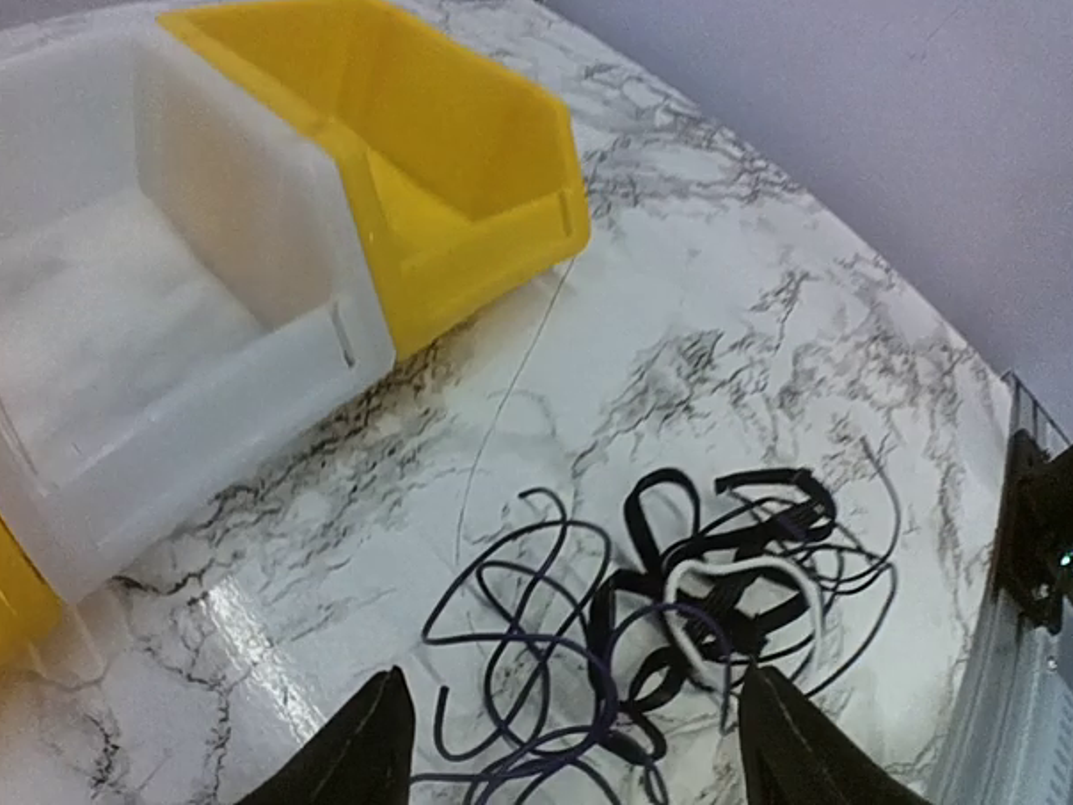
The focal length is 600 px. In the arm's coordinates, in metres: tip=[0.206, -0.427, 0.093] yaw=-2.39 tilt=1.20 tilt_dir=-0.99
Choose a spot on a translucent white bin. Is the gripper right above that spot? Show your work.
Translucent white bin: at (187, 311)
Spot straight below the gripper: (471, 750)
Offset right in the picture ≈ -0.125 m
Offset up in the picture ≈ 0.127 m
Picture right, in the arm's axes = (cos(yaw), sin(yaw)) = (cos(-2.39), sin(-2.39)) = (-0.731, -0.683)
Picture up, in the arm's axes = (-sin(yaw), cos(yaw)) = (0.683, -0.731)
Move = offset right × picture right + offset up × picture up = -0.125 × (-0.731, -0.683) + 0.127 × (0.683, -0.731) = (0.178, -0.007) m
New position = tip + move = (0.206, -0.427) + (0.178, -0.007) = (0.384, -0.434) m
Length of the move = √(0.178² + (-0.007)²) = 0.178 m
Lined up (within 0.02 m)? 0.178 ≥ 0.02, so no
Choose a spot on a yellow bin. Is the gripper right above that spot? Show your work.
Yellow bin: at (450, 148)
Spot straight below the gripper: (471, 750)
Offset right in the picture ≈ -0.046 m
Offset up in the picture ≈ 0.243 m
Picture right, in the arm's axes = (cos(yaw), sin(yaw)) = (cos(-2.39), sin(-2.39)) = (-0.731, -0.683)
Picture up, in the arm's axes = (-sin(yaw), cos(yaw)) = (0.683, -0.731)
Move = offset right × picture right + offset up × picture up = -0.046 × (-0.731, -0.683) + 0.243 × (0.683, -0.731) = (0.200, -0.146) m
New position = tip + move = (0.206, -0.427) + (0.200, -0.146) = (0.406, -0.573) m
Length of the move = √(0.200² + (-0.146)²) = 0.248 m
Lined up (within 0.02 m)? 0.248 ≥ 0.02, so no
